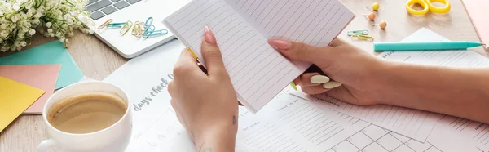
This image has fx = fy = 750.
- How wide must the gripper open to fit around the blue pen? Reply in plain English.
- Maybe 0.009 m.
- Length of the blue pen (longest side)? Reply in plain English.
- 0.140 m end to end.
